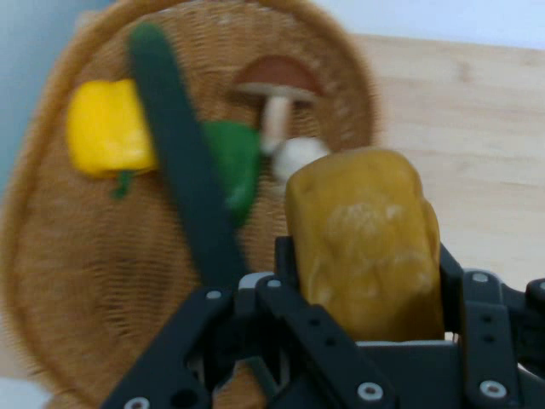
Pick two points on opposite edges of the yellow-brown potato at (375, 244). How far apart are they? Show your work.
Real size ≈ 4.5 cm
Opposite edges: (295, 248), (439, 241)
Size in pixels = √((439 - 295)² + (248 - 241)²) = 144 px
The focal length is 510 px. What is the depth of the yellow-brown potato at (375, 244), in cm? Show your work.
Distance from the camera = focal length · real size / size in pixels = 510 · 4.5 / 144 = 15.9 cm
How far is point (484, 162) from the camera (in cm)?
43.4
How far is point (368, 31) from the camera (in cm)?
48.9
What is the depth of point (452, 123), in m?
0.44
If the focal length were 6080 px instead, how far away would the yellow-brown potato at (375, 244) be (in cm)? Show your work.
Distance from the camera = focal length · real size / size in pixels = 6080 · 4.5 / 144 = 190.0 cm
